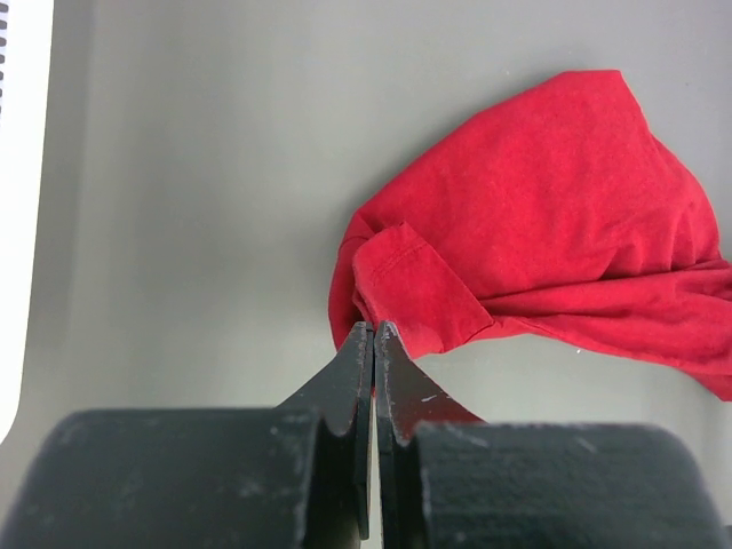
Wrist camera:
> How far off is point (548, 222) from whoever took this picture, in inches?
14
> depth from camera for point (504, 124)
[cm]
35
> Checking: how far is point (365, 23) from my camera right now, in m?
0.33
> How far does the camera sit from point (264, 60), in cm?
31
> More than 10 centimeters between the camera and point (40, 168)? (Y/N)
Y
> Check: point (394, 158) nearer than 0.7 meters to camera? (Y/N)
Y
